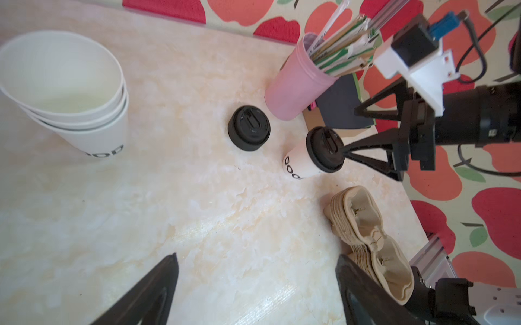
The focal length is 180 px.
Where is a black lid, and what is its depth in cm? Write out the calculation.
Location: (248, 124)
Edge pixels: (233, 143), (263, 113)
Size in pixels = sqrt((263 - 233)**2 + (143 - 113)**2) = 42 px
Actual size ~ 8.9 cm
Depth = focal length * actual size / size in pixels = 180 * 8.9 / 42 = 38.1 cm
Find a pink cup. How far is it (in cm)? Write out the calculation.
Location: (301, 83)
Edge pixels: (285, 63), (316, 98)
Size in pixels = sqrt((316 - 285)**2 + (98 - 63)**2) = 47 px
Actual size ~ 9.8 cm
Depth = focal length * actual size / size in pixels = 180 * 9.8 / 47 = 37.5 cm
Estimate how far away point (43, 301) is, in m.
0.211
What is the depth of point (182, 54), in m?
0.409
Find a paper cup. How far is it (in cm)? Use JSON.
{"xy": [60, 73], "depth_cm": 20.0}
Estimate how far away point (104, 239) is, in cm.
25.2
